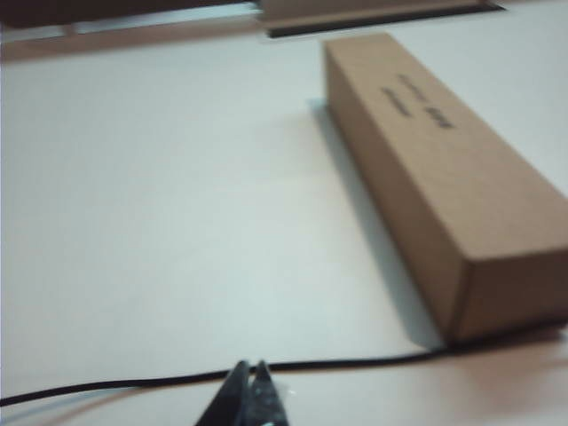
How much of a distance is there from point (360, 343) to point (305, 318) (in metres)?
0.034

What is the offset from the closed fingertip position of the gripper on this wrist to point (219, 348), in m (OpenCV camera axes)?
(-0.030, 0.036, 0.126)

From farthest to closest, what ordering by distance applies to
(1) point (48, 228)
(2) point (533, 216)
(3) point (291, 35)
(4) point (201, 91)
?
1. (3) point (291, 35)
2. (4) point (201, 91)
3. (1) point (48, 228)
4. (2) point (533, 216)

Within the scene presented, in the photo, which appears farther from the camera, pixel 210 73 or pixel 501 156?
pixel 210 73

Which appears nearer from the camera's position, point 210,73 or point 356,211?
point 356,211

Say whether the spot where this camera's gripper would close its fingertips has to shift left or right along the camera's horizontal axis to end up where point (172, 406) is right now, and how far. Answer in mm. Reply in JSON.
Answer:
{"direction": "left", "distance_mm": 49}

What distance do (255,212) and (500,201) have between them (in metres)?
0.169

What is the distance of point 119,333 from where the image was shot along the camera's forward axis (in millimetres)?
233

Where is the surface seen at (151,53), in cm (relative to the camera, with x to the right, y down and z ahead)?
(-20.5, -23.4, 59.1)

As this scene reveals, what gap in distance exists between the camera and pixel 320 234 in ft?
0.926

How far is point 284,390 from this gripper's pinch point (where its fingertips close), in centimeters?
11.7

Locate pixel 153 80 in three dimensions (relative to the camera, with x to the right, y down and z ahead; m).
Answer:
(-0.176, -0.170, 0.513)

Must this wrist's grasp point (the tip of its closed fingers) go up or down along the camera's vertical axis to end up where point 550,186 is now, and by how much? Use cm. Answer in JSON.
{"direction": "up", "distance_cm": 5.2}

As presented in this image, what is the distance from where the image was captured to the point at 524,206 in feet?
0.635

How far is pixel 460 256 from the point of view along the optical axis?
176 mm

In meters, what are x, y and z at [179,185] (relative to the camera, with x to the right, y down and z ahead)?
(-0.094, -0.024, 0.338)

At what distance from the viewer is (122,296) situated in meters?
0.253

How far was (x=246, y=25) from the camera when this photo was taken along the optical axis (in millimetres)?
664

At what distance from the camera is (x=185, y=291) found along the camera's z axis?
0.829ft

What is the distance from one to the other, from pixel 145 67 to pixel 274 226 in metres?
0.378

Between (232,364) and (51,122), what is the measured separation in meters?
0.372

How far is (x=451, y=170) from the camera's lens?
21.9 cm

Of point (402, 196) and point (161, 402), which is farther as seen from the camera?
point (402, 196)

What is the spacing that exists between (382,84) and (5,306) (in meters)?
0.297

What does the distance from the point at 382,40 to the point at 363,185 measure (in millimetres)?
152

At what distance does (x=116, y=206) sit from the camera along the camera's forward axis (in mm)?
322

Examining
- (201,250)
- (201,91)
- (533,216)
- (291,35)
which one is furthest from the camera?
(291,35)
